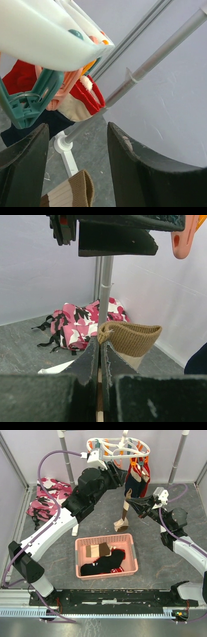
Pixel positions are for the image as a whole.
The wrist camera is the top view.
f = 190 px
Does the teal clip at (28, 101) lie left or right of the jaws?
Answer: Left.
